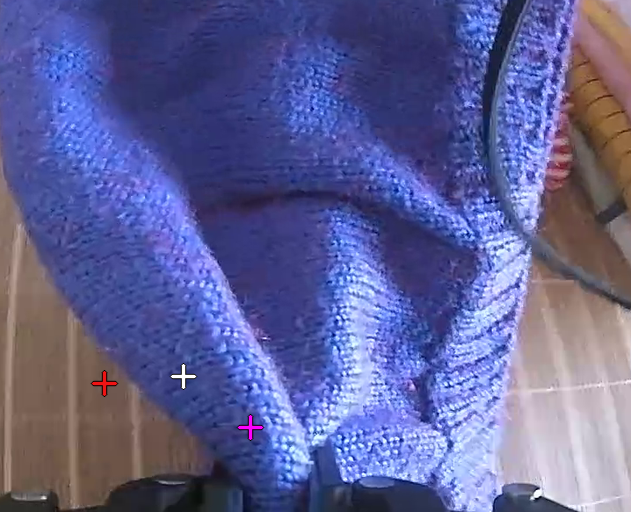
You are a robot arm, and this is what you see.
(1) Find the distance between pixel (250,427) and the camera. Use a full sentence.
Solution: The estimated depth of pixel (250,427) from the camera is 11.1 cm.
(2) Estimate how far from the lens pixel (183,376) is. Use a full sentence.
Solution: The depth of pixel (183,376) is 11.3 cm.
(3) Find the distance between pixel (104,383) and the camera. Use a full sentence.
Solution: As far as I can tell, pixel (104,383) is 28.5 cm from the camera.
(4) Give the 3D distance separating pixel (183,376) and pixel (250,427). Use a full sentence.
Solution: From pixel (183,376) to pixel (250,427) it is 1.5 cm.
